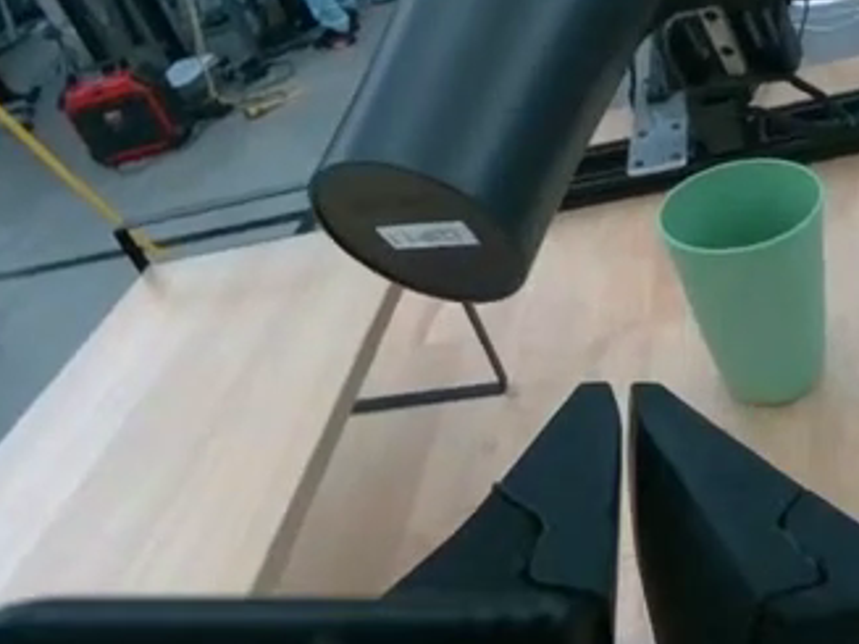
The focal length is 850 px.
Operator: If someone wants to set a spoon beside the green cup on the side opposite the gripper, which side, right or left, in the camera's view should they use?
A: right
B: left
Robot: A
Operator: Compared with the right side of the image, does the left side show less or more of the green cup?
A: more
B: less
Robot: B
